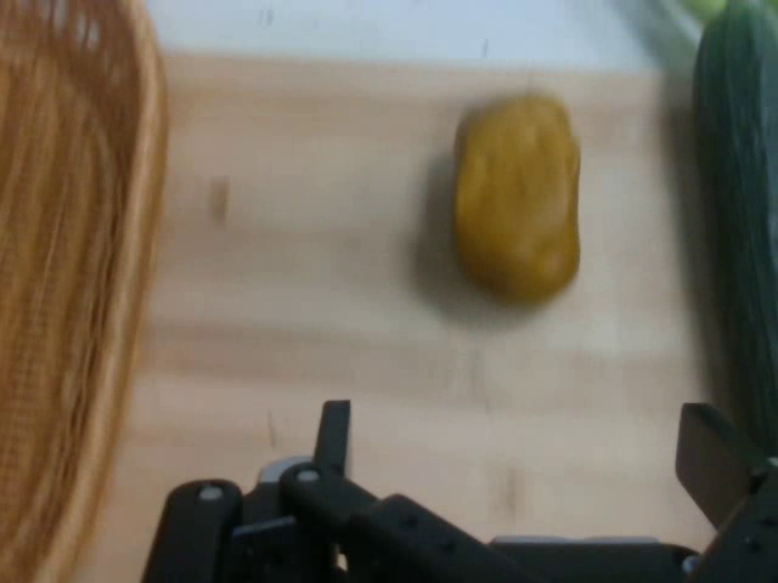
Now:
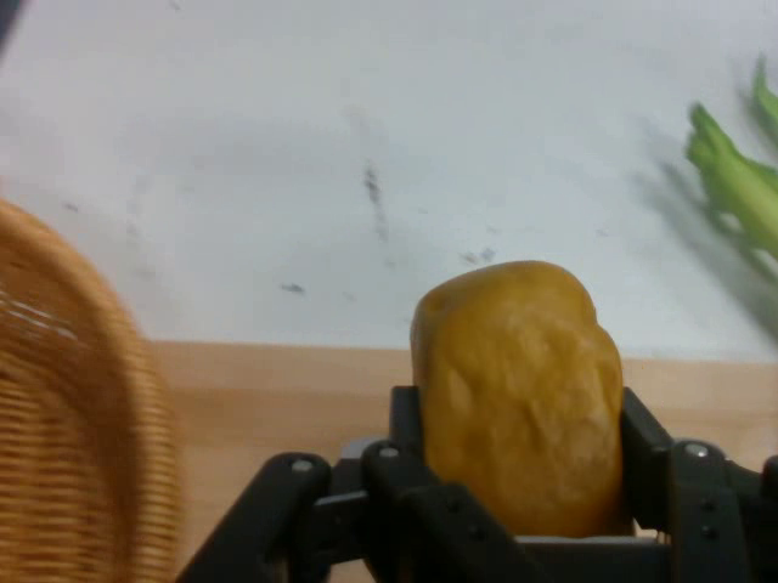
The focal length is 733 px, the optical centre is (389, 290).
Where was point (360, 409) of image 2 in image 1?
[307, 109]
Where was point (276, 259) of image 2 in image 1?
out of view
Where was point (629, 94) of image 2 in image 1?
out of view
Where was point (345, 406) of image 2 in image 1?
[295, 107]
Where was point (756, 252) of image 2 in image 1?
out of view
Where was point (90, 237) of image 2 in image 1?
out of view
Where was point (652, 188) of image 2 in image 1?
out of view
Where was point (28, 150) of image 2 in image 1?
out of view
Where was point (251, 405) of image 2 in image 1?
[217, 104]
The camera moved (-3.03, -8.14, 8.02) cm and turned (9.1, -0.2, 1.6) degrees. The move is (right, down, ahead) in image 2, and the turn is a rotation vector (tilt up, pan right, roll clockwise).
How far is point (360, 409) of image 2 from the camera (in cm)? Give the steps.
Match in image 1: (307, 109)
Lens distortion: small
Corrected for the turn = (307, 109) rotated by (-9.1, 0.2, -1.6) degrees = (308, 231)
Shift in y = 231 - 409 = -178 px
Pixels from centre = 231 - 290 = -59 px
Depth = (focal length × move down - pixels from centre × move ahead) / shift = (733 × (-8.14) - (-59) × 8.02) / (-178) = (-5966.62 - (-473.18)) / (-178) = -5493.44 / (-178) = 30.9 cm
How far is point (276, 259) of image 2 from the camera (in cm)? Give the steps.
Match in image 1: out of view, so can't triangulate
Depth ≈ 35.0 cm
